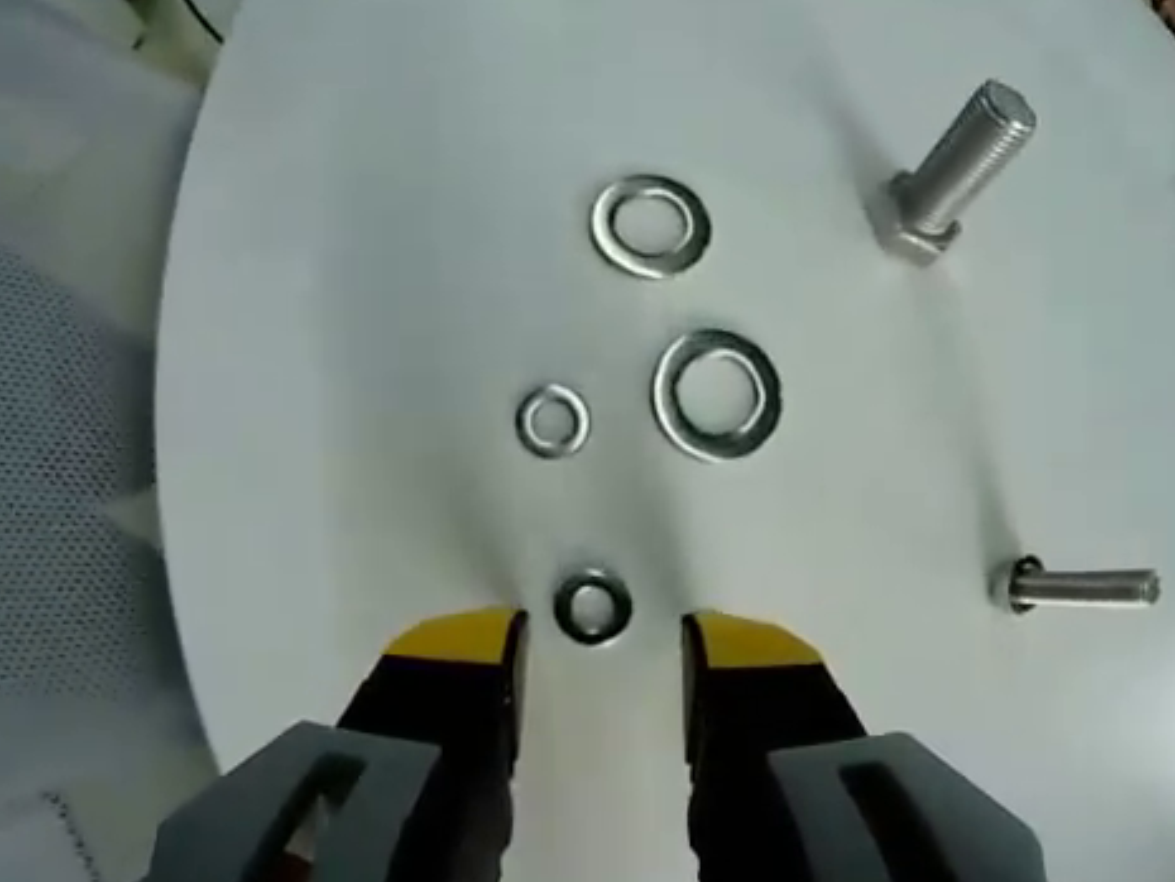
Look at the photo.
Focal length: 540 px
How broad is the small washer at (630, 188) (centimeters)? My estimate is 3.5 centimeters.
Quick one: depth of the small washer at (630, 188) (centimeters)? Around 15.7 centimeters.
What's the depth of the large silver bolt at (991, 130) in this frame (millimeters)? The large silver bolt at (991, 130) sits about 95 millimeters away.
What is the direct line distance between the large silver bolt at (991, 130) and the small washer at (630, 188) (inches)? approx 4.3 inches
